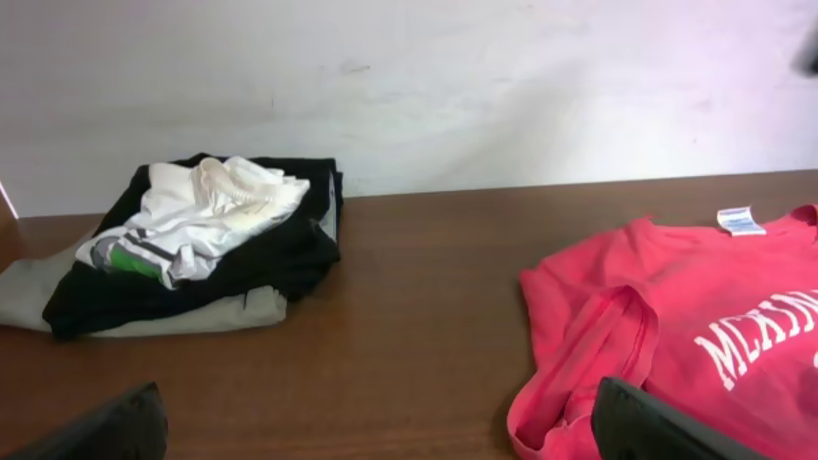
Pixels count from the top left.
From the end effector fingertips to the T-shirt at (683, 356) it is 31cm.
